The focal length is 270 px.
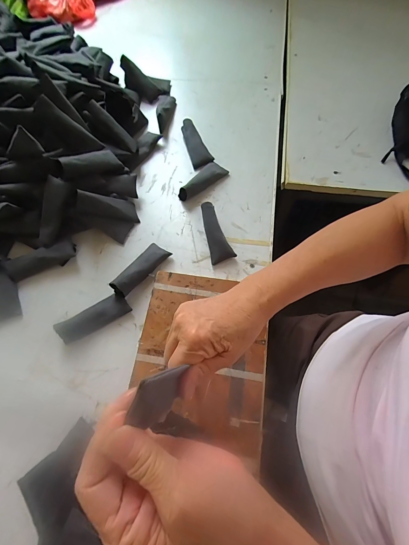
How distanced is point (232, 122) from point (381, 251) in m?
0.431

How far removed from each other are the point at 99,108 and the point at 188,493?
0.564m

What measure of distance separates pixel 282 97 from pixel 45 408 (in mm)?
743

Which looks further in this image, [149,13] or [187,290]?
[149,13]

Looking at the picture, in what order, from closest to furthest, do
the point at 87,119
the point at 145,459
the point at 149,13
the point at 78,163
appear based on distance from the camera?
1. the point at 145,459
2. the point at 78,163
3. the point at 87,119
4. the point at 149,13

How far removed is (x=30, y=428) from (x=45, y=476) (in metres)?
0.062

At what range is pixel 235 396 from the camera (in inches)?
14.00

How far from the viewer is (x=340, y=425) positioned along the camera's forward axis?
0.295 m

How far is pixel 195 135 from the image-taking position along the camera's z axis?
1.760 ft

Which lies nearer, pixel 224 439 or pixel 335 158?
pixel 224 439

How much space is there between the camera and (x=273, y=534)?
0.157 m

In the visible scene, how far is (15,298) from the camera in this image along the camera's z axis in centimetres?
42.4

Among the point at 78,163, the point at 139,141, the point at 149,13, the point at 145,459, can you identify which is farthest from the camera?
the point at 149,13

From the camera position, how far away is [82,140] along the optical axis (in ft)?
1.513

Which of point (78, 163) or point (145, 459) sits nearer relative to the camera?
point (145, 459)

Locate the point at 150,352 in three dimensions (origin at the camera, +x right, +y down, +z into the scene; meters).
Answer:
(-0.077, 0.114, 0.380)

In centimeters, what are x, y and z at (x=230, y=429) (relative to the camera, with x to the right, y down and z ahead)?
(3.3, 20.0, 34.0)

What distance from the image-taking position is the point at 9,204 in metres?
0.416

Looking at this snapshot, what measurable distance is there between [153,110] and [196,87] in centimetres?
11.3

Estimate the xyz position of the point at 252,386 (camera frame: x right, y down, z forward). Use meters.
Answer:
(0.064, 0.153, 0.358)

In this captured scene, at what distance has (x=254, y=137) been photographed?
0.554 metres

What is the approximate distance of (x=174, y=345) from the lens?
23.6 cm

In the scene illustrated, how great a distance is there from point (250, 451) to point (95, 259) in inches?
14.57
